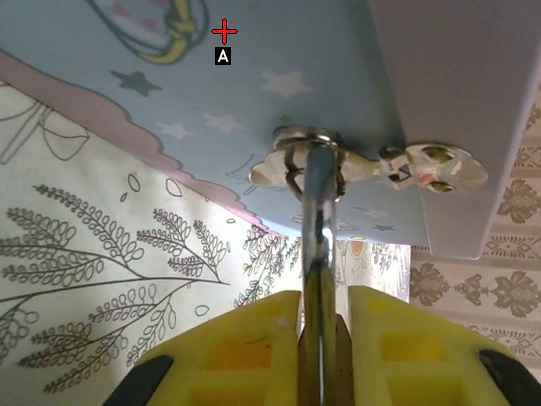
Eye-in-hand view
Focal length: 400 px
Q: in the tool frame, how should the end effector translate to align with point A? 1.3 cm to the left, 6.5 cm up
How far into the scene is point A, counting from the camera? 4.9 cm
